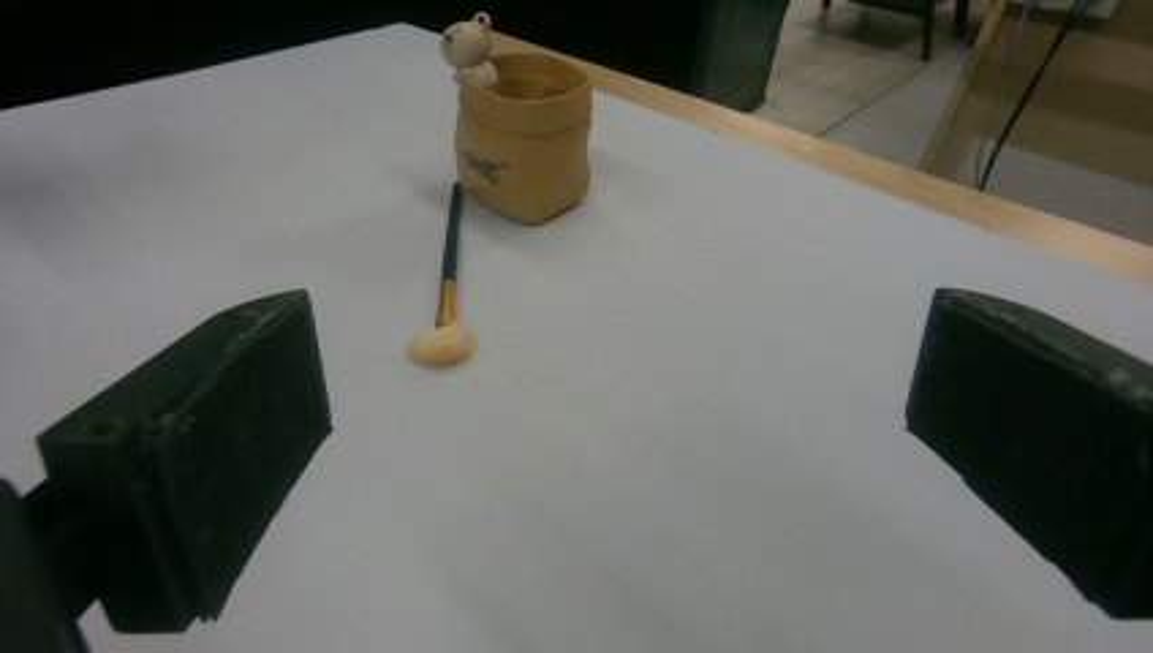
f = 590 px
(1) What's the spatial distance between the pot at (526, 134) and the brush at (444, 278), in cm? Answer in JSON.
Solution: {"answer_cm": 9.0}
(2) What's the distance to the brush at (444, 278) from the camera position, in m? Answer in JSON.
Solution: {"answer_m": 0.308}
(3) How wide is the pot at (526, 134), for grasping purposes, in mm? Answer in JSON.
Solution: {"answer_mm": 75}
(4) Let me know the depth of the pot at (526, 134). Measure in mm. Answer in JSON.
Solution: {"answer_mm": 319}
